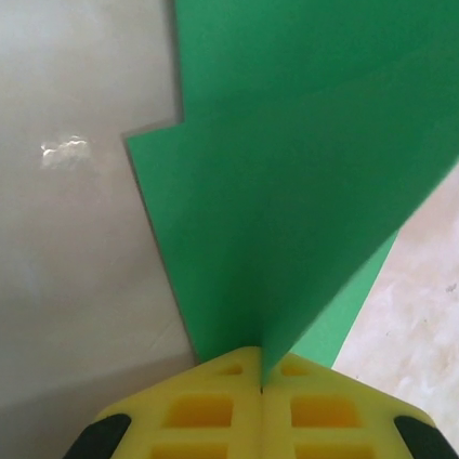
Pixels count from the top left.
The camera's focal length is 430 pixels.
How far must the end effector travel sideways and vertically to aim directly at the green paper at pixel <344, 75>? right by 1.5 centimetres, up by 6.1 centimetres
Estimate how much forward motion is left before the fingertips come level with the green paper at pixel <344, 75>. 1.3 centimetres
